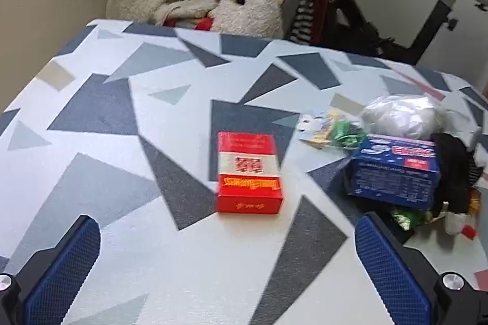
- To push the blue carton at (391, 169) aside, should the gripper travel along the left or right part of the frame?
- right
- Should the camera swing left or right to carry the blue carton at (391, 169) away from the centre of the view?
- left
